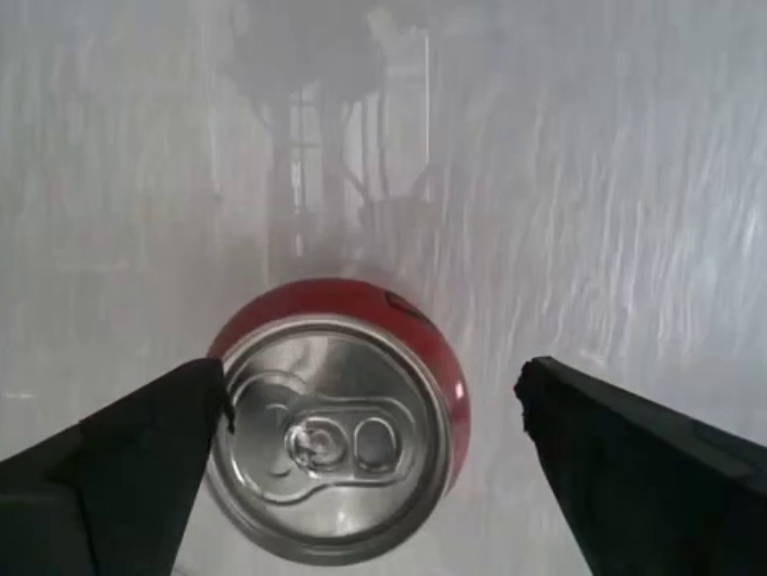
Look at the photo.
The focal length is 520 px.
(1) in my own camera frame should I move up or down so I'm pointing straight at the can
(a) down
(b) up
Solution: a
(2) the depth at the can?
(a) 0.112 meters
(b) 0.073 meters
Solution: a
